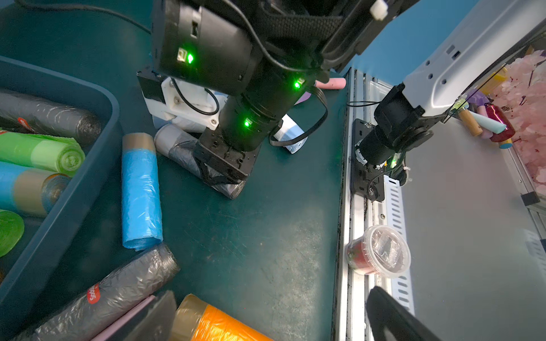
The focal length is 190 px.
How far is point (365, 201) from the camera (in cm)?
36.9
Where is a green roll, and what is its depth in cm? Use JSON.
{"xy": [44, 152], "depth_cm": 22.5}
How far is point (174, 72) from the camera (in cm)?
12.5
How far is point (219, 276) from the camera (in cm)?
25.8
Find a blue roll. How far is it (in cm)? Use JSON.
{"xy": [141, 205], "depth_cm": 23.4}
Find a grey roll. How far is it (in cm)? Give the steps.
Position in the image: (54, 118)
Opposite edges: (44, 133), (52, 101)
Apparent size = sqrt((52 - 44)**2 + (133 - 101)**2) = 33 px
Actual size ~ 4.2 cm
Depth = focal length * actual size / apparent size = 190 * 4.2 / 33 = 24.2 cm
